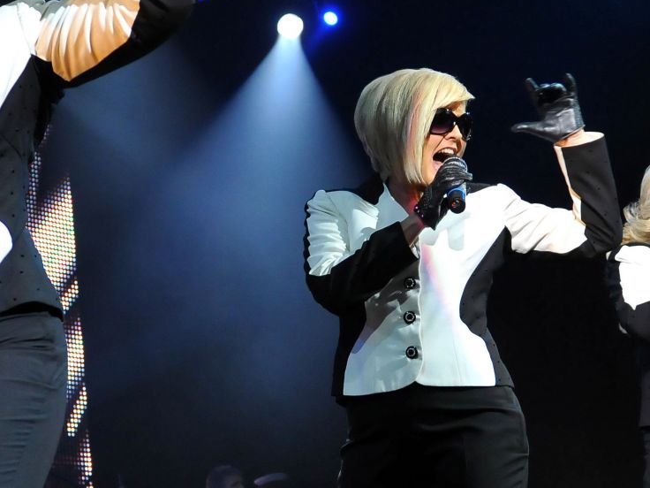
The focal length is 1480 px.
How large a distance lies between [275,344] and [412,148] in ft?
28.0

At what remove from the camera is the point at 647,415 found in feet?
15.1

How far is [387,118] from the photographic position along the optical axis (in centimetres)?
381

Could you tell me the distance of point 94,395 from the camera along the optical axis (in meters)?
11.6

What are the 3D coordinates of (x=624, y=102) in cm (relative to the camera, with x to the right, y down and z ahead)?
(230, -108, 1136)

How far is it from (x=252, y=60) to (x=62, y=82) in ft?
32.4

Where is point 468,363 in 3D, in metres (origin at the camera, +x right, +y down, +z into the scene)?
(0.34, 0.28, 3.50)

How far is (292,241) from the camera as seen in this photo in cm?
1233

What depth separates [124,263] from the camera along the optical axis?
11950mm

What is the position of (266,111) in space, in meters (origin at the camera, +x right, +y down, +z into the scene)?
(-0.48, -1.09, 12.44)

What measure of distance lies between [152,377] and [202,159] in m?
1.84

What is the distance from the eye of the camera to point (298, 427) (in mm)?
11990

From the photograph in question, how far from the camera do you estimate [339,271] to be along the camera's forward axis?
3.51 meters

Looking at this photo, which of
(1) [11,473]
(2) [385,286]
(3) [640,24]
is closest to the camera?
(1) [11,473]

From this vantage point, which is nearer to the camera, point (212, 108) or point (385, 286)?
point (385, 286)

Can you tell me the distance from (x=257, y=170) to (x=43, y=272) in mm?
10045

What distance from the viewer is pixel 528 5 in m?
11.5

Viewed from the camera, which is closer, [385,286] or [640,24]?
[385,286]

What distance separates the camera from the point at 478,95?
11576 mm

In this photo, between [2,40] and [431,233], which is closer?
[2,40]

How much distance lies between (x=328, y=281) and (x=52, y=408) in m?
1.33

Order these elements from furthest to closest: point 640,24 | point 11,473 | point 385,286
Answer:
1. point 640,24
2. point 385,286
3. point 11,473

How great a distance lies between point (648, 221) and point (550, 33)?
677cm
